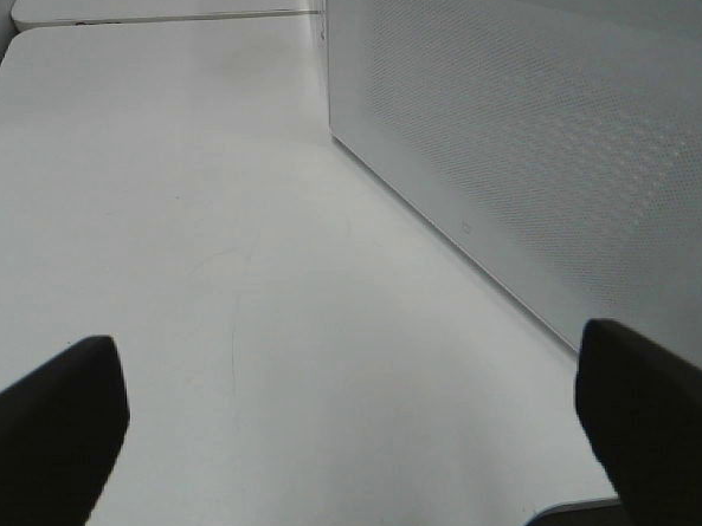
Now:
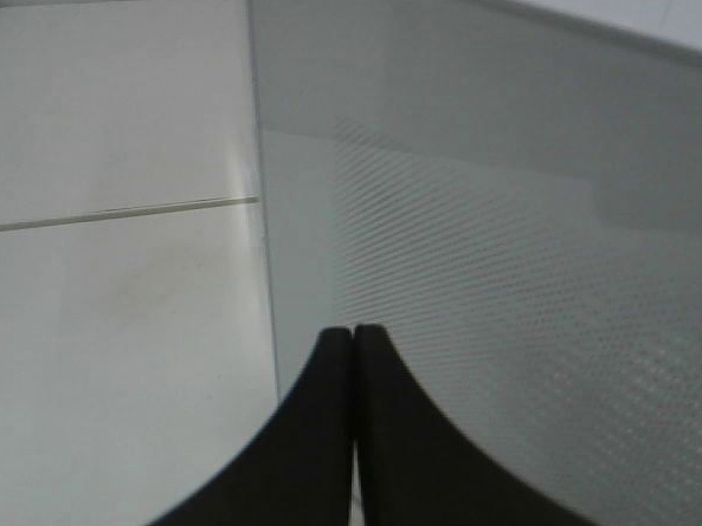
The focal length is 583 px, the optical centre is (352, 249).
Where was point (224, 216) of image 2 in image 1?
[294, 23]
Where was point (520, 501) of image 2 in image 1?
on the gripper
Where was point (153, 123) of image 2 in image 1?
out of view
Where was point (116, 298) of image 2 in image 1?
[223, 70]
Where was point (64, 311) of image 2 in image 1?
[191, 75]
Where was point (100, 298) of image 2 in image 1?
[213, 69]
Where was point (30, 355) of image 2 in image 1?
[174, 97]
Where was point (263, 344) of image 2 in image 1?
[319, 102]
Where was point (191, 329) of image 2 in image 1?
[273, 90]
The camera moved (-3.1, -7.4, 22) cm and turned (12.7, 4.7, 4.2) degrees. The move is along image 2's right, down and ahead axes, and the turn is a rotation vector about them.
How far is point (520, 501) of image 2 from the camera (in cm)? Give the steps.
Match in image 1: it moves with the camera, so can't triangulate
Depth by eye ≈ 6.2 cm
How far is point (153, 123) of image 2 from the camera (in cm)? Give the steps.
Match in image 1: out of view, so can't triangulate
Depth by eye ≈ 65.5 cm
